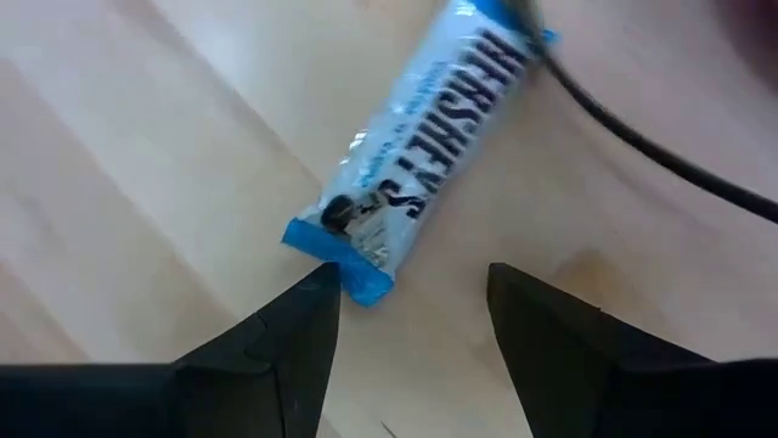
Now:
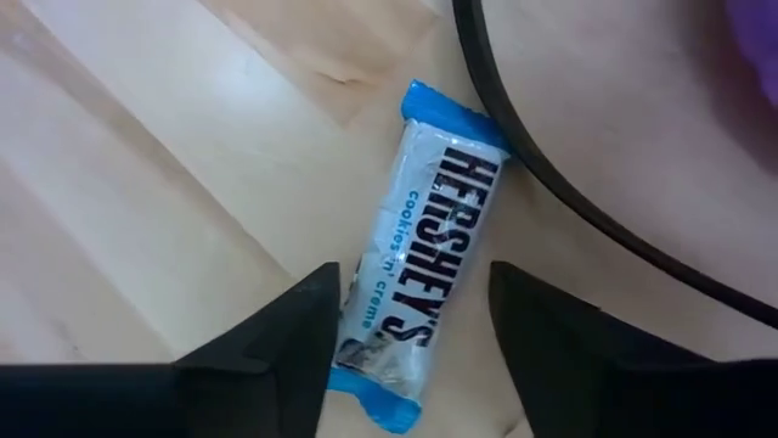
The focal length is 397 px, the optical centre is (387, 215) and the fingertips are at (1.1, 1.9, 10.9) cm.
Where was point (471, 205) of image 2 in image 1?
[493, 89]
